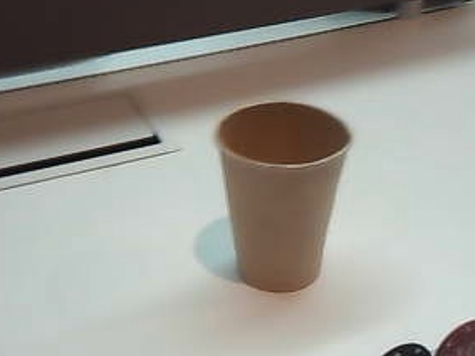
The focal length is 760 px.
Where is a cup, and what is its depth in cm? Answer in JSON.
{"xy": [282, 148], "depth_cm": 44.9}
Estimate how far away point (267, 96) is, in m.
0.65
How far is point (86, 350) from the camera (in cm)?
42.0
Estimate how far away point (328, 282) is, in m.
0.46
